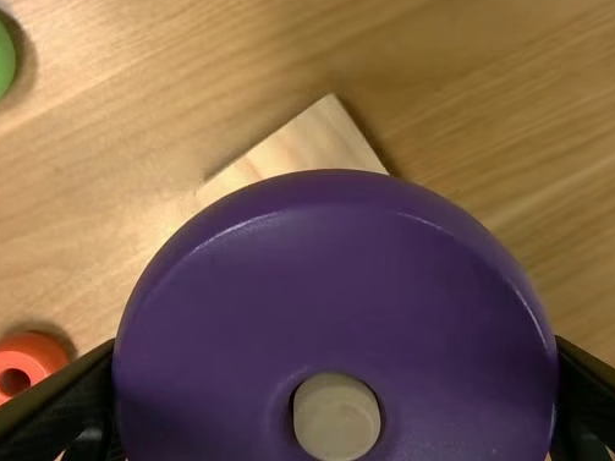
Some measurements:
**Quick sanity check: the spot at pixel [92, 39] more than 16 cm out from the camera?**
yes

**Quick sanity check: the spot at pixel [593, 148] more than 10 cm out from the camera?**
yes

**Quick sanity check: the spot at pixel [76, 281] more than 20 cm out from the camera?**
yes

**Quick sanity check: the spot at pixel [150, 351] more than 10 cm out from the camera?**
no

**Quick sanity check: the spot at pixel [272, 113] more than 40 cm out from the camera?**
no

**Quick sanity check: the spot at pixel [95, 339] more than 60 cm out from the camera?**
no

